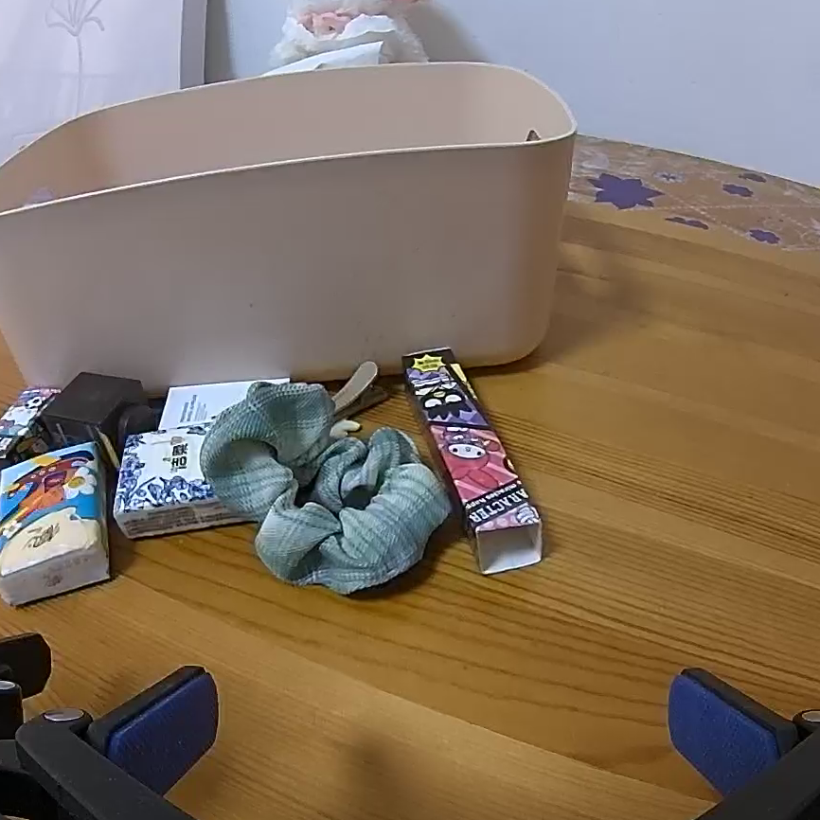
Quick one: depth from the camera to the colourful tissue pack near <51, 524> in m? 0.246
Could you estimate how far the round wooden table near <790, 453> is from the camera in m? 0.305
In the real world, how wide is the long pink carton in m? 0.026
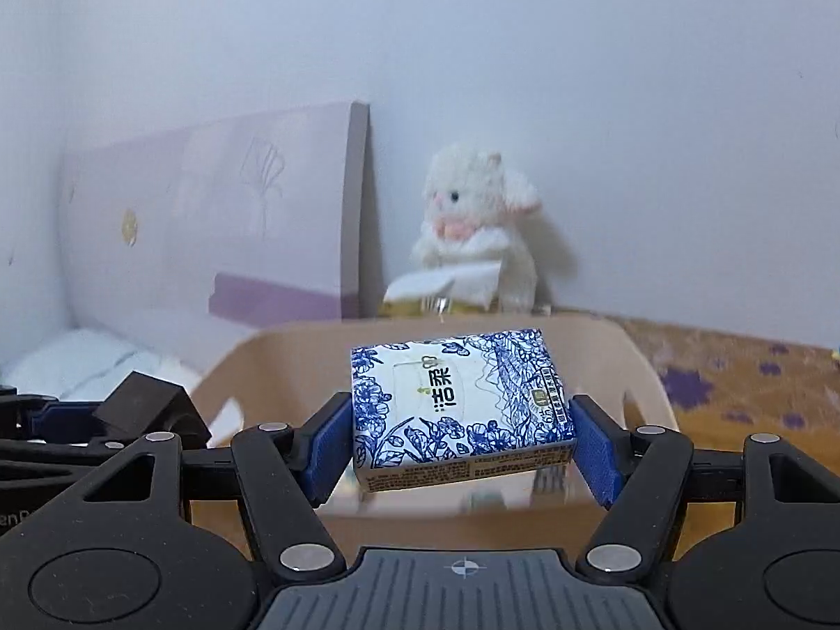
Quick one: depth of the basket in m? 0.328
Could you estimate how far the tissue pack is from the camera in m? 0.134
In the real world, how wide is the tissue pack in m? 0.056
